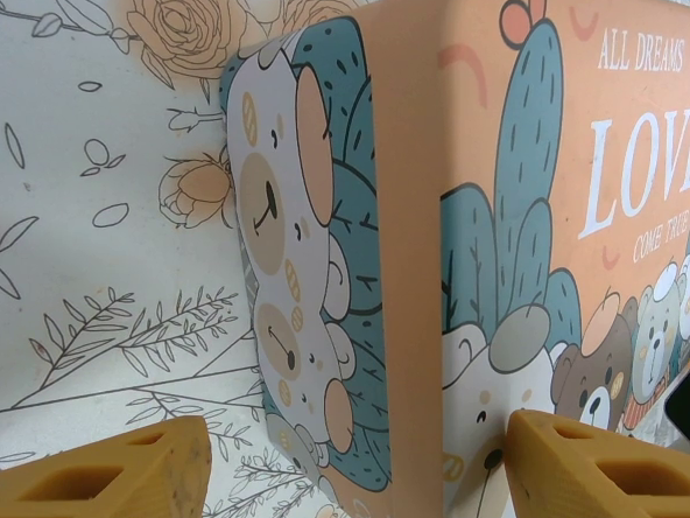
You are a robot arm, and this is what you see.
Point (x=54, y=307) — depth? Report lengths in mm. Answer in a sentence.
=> The range from the camera to point (x=54, y=307) is 100 mm.
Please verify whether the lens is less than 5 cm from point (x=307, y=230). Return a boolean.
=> false
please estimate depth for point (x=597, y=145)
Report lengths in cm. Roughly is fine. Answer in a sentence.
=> In this image, the depth of point (x=597, y=145) is roughly 9 cm.
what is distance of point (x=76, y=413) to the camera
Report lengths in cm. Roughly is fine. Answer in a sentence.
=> The estimated depth of point (x=76, y=413) from the camera is 11 cm.
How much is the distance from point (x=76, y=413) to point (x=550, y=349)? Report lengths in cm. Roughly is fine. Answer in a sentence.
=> The distance separating point (x=76, y=413) and point (x=550, y=349) is roughly 11 cm.
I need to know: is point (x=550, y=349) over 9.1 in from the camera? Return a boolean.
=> false
